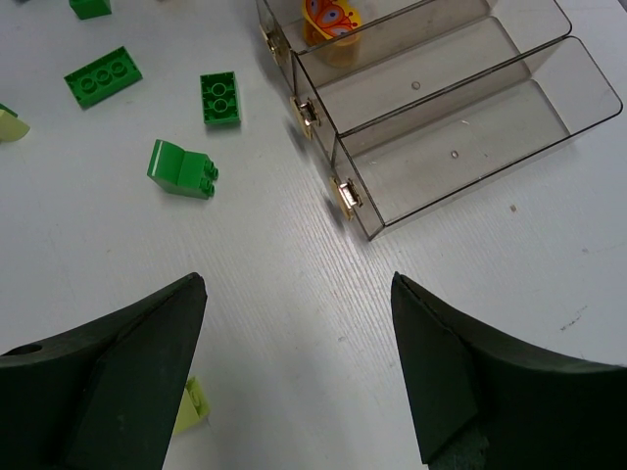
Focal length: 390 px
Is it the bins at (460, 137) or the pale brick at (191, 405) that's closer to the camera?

The pale brick.

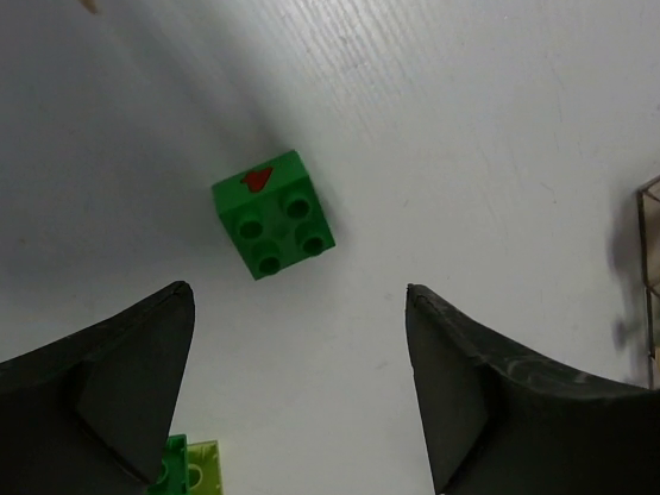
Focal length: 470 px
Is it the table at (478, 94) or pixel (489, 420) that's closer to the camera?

Pixel (489, 420).

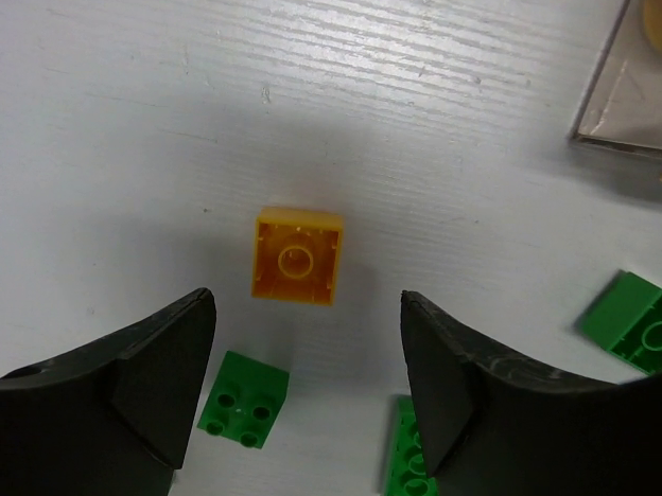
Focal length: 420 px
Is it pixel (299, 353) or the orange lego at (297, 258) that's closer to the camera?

The orange lego at (297, 258).

